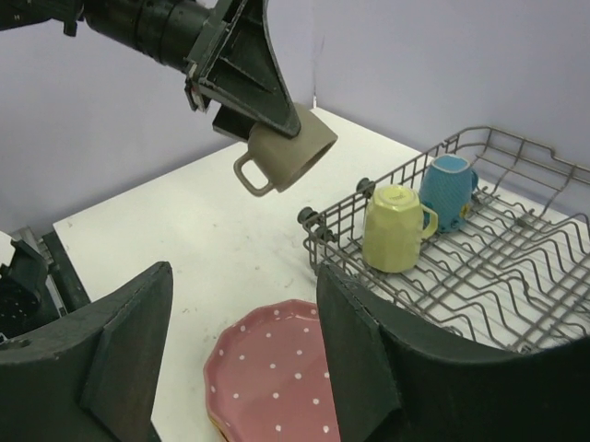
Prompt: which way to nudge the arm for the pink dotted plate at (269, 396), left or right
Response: Right.

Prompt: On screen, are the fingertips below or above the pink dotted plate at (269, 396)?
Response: Above.

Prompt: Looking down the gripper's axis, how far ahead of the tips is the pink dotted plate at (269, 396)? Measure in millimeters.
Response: Approx. 47 millimeters.

